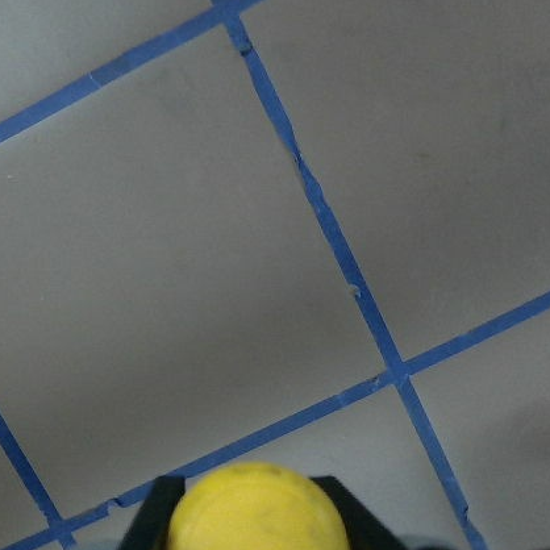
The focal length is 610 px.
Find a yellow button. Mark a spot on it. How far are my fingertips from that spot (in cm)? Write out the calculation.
Where the fingertips would meet: at (246, 514), depth ≈ 16.0 cm
Yellow button: at (257, 533), depth ≈ 12.4 cm
Forward = object depth − fingertip depth = 12.4 − 16.0 = -3.6 cm
Right of the fingertips ≈ 0.0 cm
Down from the fingertips ≈ -0.9 cm
Total distance = √(forward² + right² + down²) = √((-3.6)² + 0.0² + (-0.9)²) = 3.7 cm
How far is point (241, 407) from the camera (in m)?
0.385
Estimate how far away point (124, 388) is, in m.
0.384
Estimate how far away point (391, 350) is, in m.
0.378
